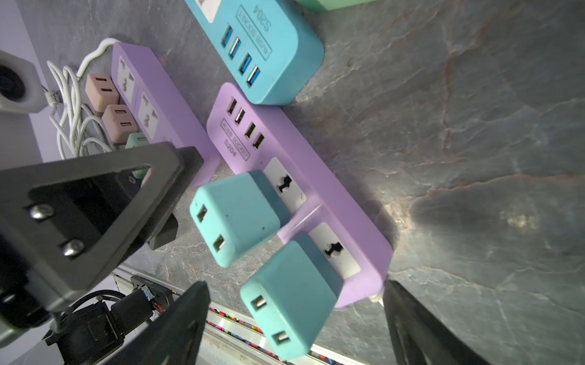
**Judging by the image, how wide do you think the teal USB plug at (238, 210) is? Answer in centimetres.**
4.8

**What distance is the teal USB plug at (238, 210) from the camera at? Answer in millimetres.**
108

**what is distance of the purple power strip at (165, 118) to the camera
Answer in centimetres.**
19.3

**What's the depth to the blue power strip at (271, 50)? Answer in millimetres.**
115

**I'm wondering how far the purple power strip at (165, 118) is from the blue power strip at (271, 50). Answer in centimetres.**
13.5

